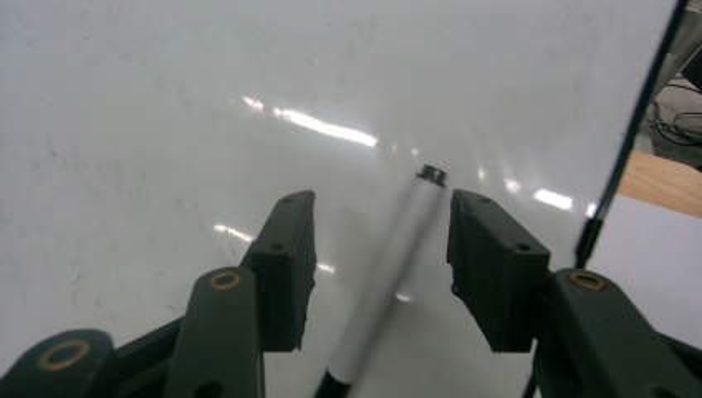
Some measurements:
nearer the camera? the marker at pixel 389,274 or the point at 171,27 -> the marker at pixel 389,274
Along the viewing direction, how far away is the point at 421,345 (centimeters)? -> approximately 12.2 cm
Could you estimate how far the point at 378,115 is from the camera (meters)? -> approximately 0.127 m
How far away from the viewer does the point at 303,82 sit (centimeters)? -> approximately 13.2 cm
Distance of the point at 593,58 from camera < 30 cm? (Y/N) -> Y
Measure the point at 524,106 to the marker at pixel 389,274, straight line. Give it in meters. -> approximately 0.071 m
